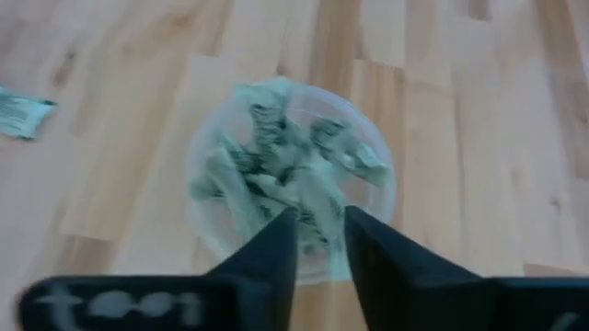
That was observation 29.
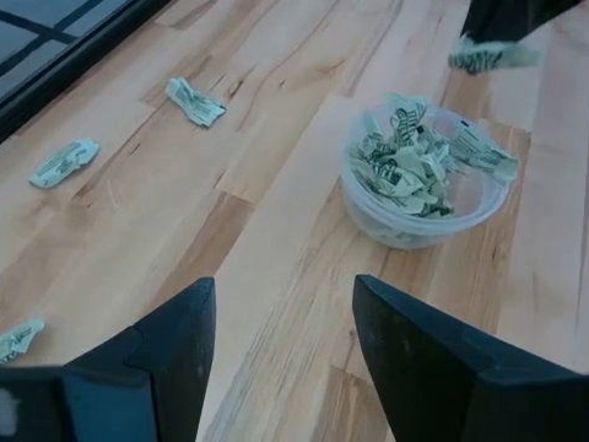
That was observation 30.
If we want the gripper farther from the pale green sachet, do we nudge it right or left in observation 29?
right
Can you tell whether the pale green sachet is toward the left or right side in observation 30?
left
